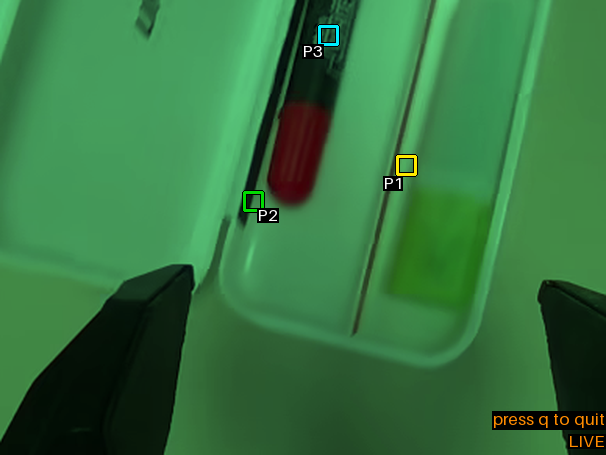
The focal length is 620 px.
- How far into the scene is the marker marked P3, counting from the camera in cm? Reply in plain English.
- Roughly 21.5 centimeters.
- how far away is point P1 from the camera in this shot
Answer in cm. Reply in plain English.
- Around 20.8 centimeters.
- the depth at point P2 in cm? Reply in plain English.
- 21.6 centimeters from the camera.
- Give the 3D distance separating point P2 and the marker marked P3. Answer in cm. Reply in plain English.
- Straight line: 6.2 centimeters.
